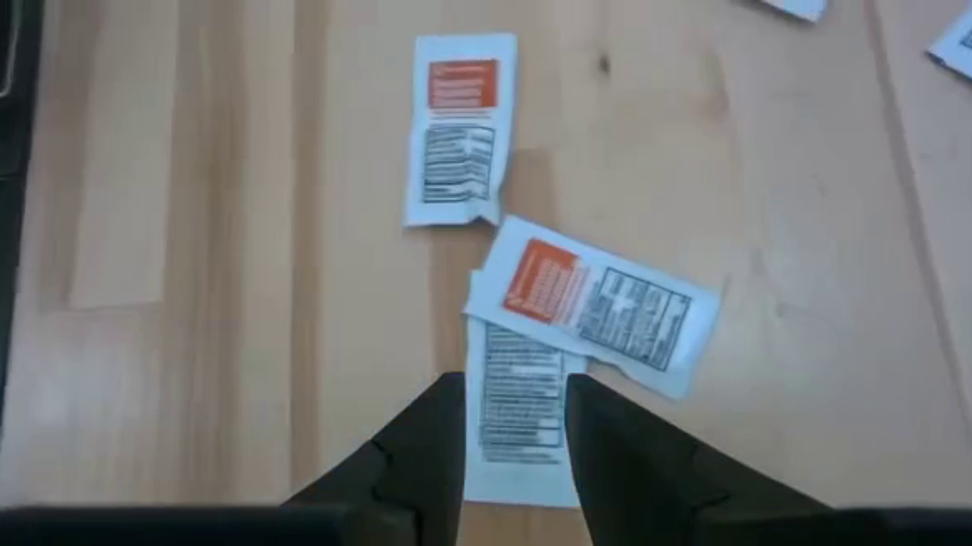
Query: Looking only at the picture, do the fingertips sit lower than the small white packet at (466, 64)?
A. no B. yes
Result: B.
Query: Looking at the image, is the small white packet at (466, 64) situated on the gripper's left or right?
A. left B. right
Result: A.
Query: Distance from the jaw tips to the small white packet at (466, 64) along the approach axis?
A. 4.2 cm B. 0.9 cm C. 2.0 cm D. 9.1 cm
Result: D.
